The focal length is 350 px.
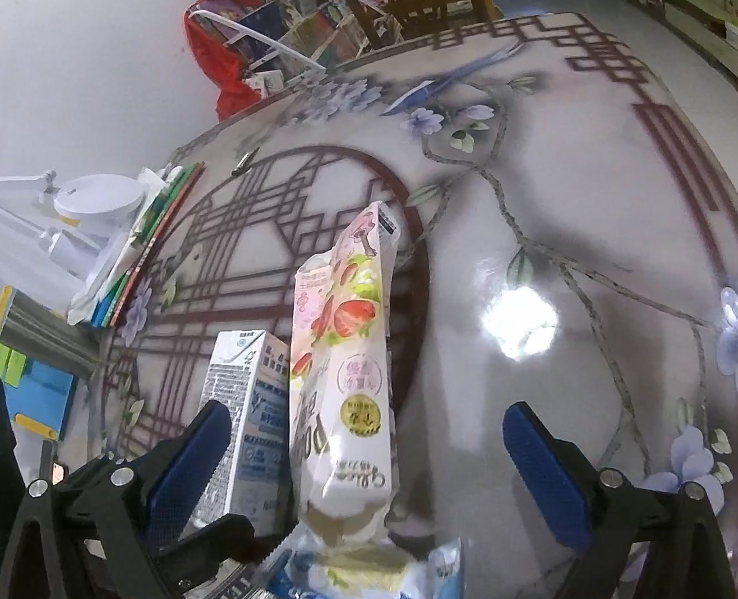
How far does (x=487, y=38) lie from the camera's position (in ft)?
1.088

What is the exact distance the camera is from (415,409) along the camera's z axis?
0.169 m

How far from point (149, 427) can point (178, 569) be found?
0.226 metres

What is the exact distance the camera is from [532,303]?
16.7 cm

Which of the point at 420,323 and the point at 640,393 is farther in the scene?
the point at 420,323

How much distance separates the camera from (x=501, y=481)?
5.25 inches

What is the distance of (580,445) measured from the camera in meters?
0.124

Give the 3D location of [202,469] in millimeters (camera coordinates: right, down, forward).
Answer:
(-49, 50, 84)

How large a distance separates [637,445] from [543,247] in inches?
4.68

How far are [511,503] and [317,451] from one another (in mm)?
94

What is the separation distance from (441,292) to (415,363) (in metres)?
0.044

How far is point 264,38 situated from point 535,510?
1094mm

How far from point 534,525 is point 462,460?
4.9cm

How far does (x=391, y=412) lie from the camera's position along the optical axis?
0.115 m

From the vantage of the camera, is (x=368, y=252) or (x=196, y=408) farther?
(x=196, y=408)

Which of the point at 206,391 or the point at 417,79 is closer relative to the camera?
the point at 206,391

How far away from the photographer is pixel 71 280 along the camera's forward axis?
421 mm

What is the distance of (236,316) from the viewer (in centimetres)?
26.8

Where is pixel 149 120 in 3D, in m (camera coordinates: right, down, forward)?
(-0.538, -0.447, 0.639)

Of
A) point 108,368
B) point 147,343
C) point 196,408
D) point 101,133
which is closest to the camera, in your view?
point 196,408

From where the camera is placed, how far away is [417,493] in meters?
0.147

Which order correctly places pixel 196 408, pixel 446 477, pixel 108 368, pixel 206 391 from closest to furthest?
pixel 446 477, pixel 206 391, pixel 196 408, pixel 108 368

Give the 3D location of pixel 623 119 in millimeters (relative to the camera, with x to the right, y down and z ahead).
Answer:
(202, -145, 190)
